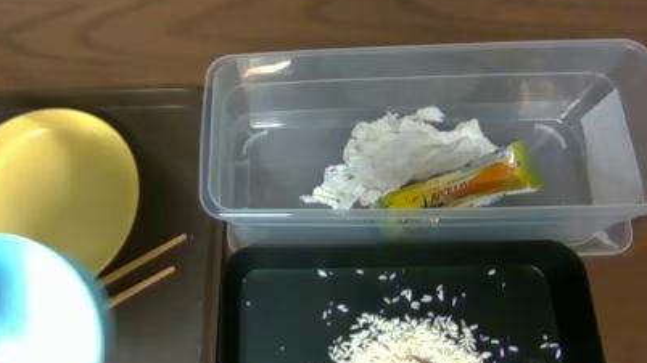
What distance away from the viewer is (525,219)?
1.271ft

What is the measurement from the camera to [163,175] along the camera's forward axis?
0.47 meters

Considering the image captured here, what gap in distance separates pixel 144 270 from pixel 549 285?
33.0 cm

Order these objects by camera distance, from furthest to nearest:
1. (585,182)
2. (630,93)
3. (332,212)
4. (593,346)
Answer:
(585,182) > (630,93) > (593,346) > (332,212)

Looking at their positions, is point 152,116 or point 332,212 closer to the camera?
point 332,212

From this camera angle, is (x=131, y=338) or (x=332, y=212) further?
(x=131, y=338)

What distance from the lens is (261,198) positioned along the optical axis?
45.7 cm

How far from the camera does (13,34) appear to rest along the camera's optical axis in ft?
1.72

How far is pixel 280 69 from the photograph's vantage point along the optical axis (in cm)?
40.8

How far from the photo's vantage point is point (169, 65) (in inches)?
20.22

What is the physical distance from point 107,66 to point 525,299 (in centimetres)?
43.9

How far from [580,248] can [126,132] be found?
15.97 inches

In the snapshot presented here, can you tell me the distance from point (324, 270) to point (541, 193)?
7.52 inches

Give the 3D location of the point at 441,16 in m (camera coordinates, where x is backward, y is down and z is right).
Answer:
(-0.544, -0.161, 0.112)

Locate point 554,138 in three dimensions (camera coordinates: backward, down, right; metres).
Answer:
(-0.485, -0.036, 0.195)

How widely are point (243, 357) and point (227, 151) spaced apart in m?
0.16

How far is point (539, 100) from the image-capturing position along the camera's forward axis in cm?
46.9

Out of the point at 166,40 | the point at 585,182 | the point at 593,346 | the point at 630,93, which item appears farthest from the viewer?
the point at 166,40

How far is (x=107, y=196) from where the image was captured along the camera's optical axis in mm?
453

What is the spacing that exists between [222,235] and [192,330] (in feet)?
0.28

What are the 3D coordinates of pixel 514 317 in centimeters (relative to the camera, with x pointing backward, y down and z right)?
(-42.8, 10.7, 14.6)

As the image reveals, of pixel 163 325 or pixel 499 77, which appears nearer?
pixel 163 325

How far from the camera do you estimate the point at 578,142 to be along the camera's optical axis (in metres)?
0.48
